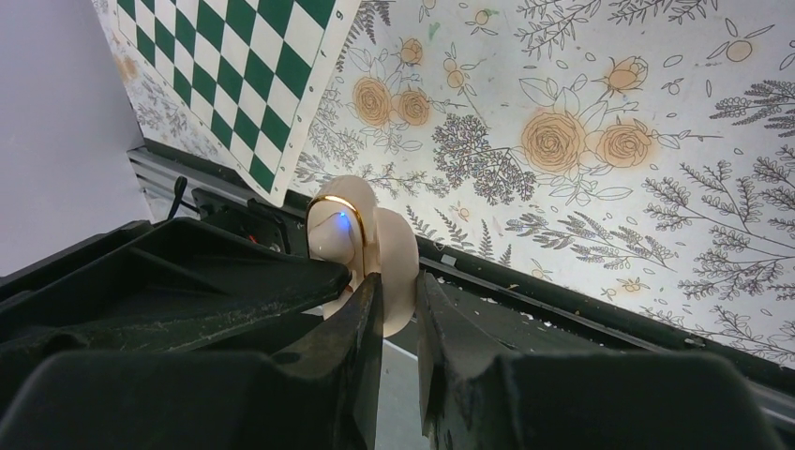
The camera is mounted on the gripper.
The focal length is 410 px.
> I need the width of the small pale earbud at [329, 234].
Approximately 0.6 in
